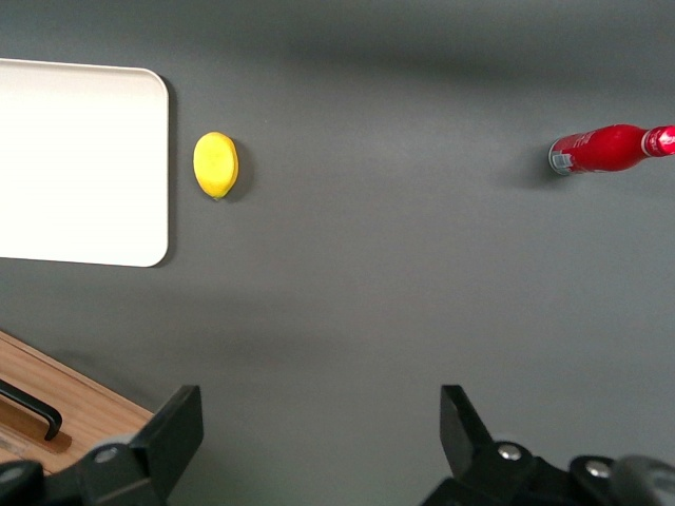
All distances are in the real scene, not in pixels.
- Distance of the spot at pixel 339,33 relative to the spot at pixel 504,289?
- ~0.428 m.
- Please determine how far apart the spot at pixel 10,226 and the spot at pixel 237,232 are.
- ~0.324 m.
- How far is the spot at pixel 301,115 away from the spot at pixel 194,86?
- ~0.149 m.
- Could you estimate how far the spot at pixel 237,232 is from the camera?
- ~0.579 m.
